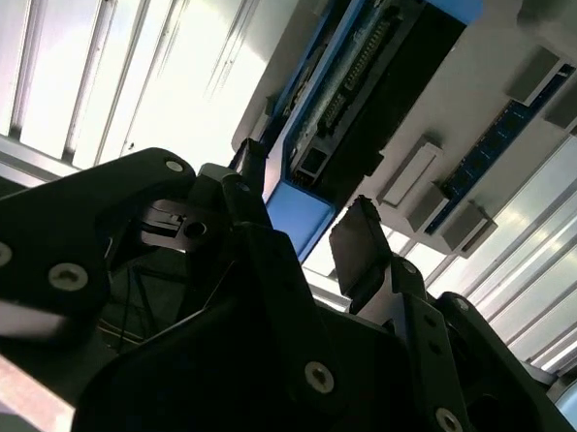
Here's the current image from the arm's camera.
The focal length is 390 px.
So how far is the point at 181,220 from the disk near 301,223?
44 mm
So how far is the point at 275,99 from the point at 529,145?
186 mm
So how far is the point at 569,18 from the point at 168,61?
222 mm
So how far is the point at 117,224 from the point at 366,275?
76 mm
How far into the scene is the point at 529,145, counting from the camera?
279 mm
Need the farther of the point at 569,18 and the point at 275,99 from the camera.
The point at 275,99
